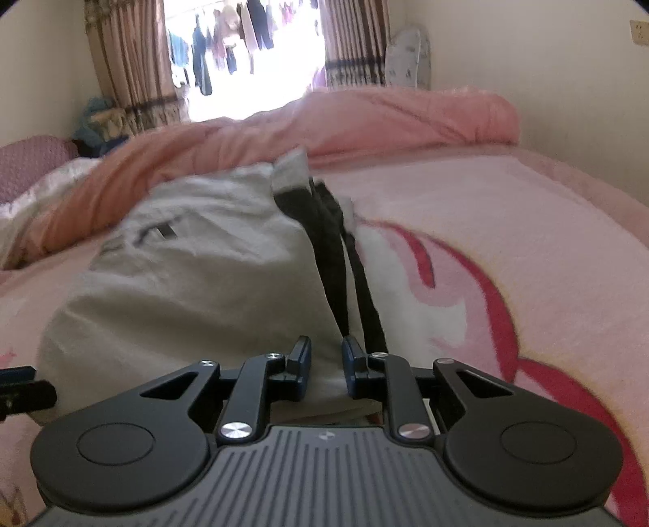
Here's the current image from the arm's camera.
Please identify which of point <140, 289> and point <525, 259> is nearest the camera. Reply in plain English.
Point <140, 289>, I think.
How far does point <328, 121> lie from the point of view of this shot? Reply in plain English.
About 63.8 cm from the camera.
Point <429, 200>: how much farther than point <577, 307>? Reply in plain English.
I'd say 18.2 cm.
